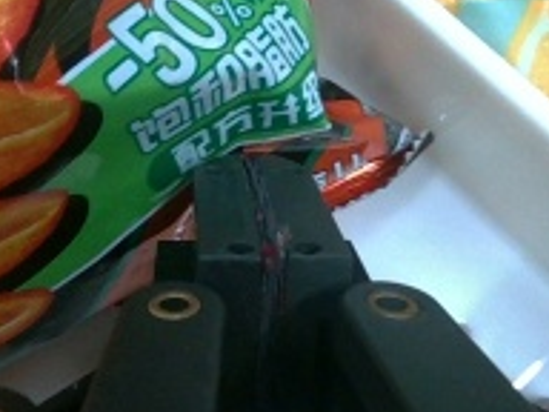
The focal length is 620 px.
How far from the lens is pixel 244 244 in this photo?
7.9cm

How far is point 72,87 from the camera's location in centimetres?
8.6

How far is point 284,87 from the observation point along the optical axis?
10.2 cm

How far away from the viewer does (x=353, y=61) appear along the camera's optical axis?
135 millimetres

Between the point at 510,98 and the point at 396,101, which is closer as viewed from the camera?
the point at 510,98

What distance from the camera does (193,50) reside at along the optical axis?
96mm

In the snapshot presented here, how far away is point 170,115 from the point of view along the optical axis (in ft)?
0.321

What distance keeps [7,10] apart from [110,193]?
0.032 metres

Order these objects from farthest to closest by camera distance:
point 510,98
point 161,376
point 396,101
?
point 396,101 > point 510,98 > point 161,376

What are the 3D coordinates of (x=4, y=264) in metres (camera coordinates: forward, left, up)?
(0.089, 0.041, -0.009)

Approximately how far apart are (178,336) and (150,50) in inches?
1.83

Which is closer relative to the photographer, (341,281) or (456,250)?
(341,281)

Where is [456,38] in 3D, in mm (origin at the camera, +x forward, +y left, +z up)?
(108, -30, 28)

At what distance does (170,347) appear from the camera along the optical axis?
0.064m

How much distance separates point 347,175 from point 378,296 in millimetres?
33

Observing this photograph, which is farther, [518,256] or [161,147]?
[518,256]

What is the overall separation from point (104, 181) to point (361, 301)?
4.5cm

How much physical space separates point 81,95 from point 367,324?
50mm

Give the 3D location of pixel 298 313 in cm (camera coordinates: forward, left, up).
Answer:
(8.0, -0.3, -1.3)

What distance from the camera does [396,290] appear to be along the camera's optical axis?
0.256 ft

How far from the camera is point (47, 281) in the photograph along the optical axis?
0.314 feet

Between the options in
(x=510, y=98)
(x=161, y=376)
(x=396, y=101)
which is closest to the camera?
(x=161, y=376)

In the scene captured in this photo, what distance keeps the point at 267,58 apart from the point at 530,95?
43mm
